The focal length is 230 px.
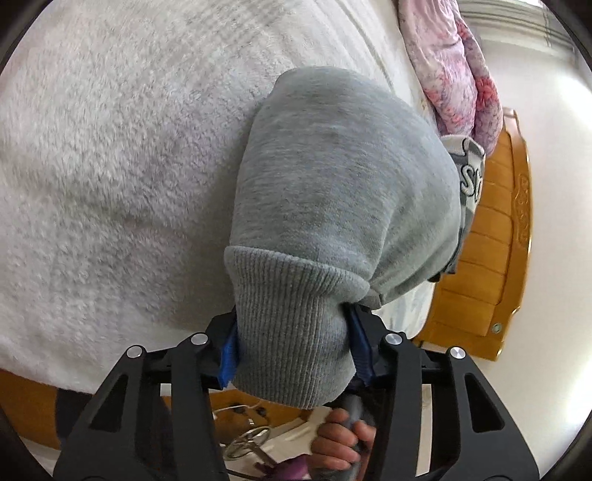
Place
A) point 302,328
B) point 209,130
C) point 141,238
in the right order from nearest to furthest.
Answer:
point 302,328 → point 141,238 → point 209,130

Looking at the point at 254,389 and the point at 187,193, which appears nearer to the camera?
the point at 254,389

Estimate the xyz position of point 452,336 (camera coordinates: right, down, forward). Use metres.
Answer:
(0.859, 0.542, 0.939)

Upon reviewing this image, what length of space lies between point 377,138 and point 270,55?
0.418 ft

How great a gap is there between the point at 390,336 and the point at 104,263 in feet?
0.458

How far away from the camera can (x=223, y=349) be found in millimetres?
76

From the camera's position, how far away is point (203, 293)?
140 mm

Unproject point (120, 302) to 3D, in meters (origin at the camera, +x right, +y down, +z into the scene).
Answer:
(-0.099, 0.037, 0.097)

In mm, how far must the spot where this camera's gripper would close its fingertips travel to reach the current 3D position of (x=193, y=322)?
73

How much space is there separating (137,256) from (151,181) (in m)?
0.042

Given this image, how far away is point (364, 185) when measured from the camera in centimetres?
9.4

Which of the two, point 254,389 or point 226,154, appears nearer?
point 254,389

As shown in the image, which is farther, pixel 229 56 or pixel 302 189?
pixel 229 56

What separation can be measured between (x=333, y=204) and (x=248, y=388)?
9.2 cm

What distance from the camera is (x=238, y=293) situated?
9.4 centimetres

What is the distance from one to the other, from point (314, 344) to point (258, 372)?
0.029 metres

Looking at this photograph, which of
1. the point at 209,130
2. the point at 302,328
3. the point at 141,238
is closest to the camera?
the point at 302,328

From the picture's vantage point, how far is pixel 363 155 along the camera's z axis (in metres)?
0.096

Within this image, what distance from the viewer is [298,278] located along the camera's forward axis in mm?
81

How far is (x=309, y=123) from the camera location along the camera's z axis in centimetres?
10.1

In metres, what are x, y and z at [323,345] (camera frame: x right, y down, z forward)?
(0.012, 0.044, 0.085)

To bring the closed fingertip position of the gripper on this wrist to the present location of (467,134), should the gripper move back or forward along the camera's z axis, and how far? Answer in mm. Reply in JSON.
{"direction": "forward", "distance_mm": 491}

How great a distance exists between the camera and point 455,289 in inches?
38.82

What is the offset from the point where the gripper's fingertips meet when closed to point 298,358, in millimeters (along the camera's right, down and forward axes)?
(2, 14, -47)

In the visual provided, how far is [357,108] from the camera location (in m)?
0.100

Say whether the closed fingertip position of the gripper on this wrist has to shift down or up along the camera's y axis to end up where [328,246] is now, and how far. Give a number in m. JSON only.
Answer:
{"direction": "up", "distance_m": 0.032}
